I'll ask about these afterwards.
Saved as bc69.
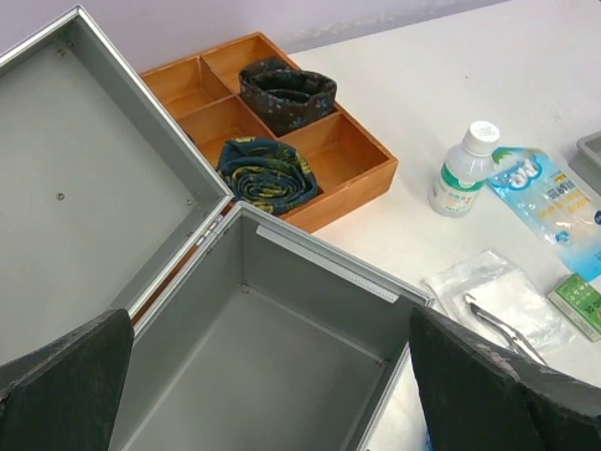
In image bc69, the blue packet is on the right.
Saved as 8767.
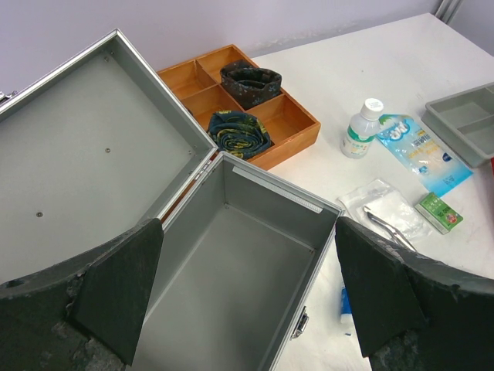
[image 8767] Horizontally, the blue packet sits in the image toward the right.
